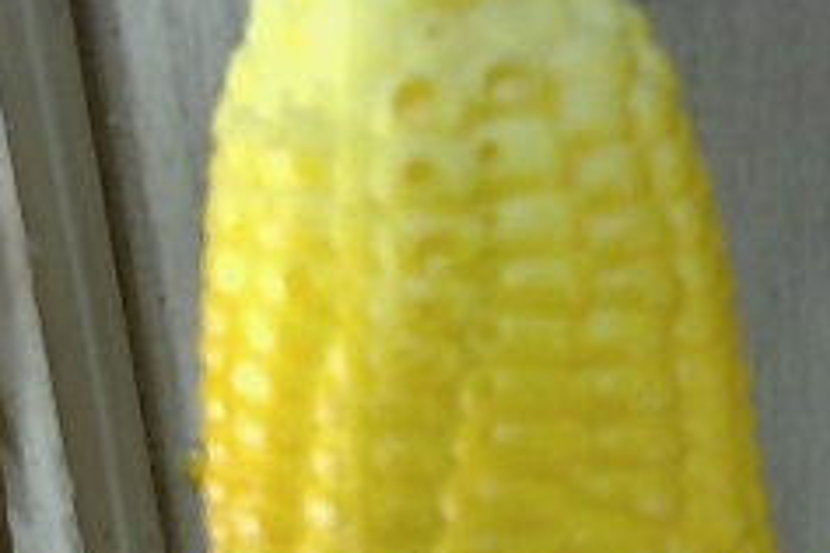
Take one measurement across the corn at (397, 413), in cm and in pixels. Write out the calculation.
Real size: about 4.1 cm
Edge pixels: (206, 437), (745, 370)
Apparent size = sqrt((745 - 206)^2 + (437 - 370)^2) = 543 px
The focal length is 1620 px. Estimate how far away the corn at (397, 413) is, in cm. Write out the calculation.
Depth = focal length * real size / apparent size = 1620 * 4.1 / 543 = 12.2 cm
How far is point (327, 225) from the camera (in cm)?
11.7
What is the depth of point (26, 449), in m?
0.174
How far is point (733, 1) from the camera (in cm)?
16.2
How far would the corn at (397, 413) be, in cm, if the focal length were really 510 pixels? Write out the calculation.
Depth = focal length * real size / apparent size = 510 * 4.1 / 543 = 3.9 cm
